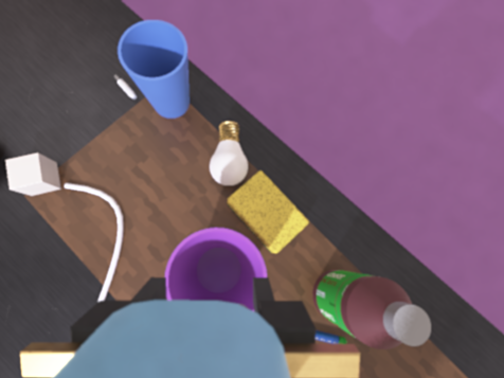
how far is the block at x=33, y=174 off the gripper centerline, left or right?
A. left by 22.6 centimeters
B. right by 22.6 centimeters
A. left by 22.6 centimeters

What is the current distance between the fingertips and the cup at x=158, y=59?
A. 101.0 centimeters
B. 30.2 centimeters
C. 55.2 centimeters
B. 30.2 centimeters

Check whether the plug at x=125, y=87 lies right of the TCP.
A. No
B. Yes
A. No

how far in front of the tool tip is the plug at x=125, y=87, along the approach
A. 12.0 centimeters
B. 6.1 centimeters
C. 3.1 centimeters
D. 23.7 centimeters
D. 23.7 centimeters

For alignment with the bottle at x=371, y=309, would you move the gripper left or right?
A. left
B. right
B. right

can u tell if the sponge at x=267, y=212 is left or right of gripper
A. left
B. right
B. right

